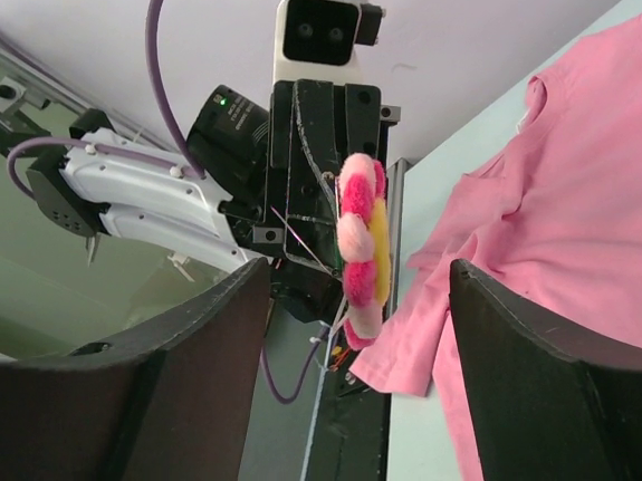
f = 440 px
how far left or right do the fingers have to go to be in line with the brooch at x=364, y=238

right by 0.2cm

